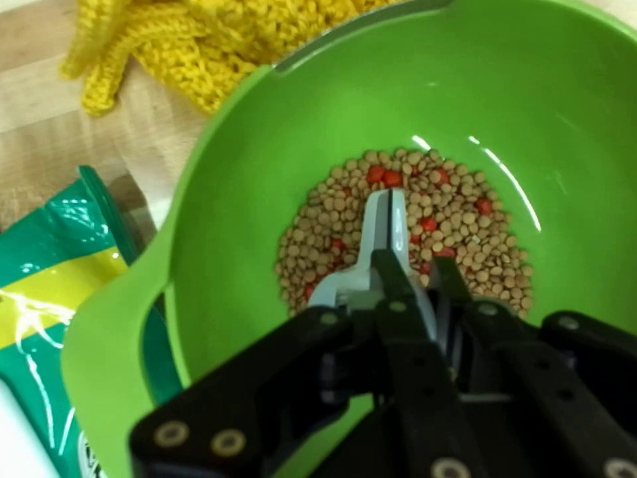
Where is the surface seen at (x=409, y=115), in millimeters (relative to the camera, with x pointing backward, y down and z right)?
(-217, -55, 41)

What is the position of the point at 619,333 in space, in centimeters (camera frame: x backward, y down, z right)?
(-11.5, 2.3, 7.2)

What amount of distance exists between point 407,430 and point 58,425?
0.186 m

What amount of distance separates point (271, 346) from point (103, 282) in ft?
0.415

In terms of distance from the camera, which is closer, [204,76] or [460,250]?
[204,76]

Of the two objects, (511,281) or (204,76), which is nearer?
(204,76)

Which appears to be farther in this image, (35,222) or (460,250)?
(460,250)

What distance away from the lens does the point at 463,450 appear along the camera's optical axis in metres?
0.072

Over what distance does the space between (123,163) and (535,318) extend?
20.8cm

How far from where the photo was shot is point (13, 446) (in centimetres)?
20.2

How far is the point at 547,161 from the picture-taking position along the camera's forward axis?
205 millimetres

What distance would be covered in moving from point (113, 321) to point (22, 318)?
69 mm

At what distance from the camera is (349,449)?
0.277 feet

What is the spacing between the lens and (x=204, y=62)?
0.657 feet

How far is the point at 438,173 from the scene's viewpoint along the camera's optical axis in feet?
0.723

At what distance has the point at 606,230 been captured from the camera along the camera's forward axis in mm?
194

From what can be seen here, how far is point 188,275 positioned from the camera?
0.178m

